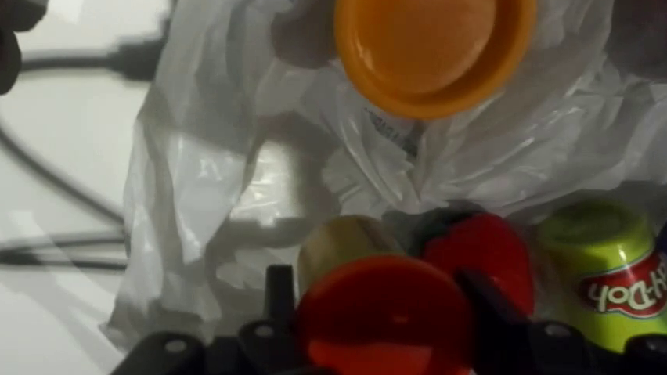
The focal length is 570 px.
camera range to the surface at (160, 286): 6 inches
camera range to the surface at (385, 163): 9 inches
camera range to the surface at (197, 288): 7 inches
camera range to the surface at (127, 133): 9 inches
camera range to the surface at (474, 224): 9 inches
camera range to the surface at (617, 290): 8 inches
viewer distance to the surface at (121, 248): 10 inches
